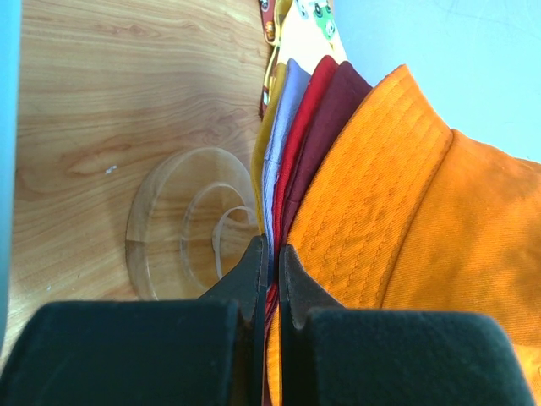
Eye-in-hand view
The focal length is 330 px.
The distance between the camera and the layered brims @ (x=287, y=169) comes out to 5.9 inches.
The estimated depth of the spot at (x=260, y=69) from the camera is 15.1 inches.
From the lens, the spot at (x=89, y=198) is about 8.1 inches away.
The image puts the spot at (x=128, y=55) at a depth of 8.9 inches.
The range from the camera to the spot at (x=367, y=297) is 6.4 inches.
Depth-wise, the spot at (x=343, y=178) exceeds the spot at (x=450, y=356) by 5.1 inches.
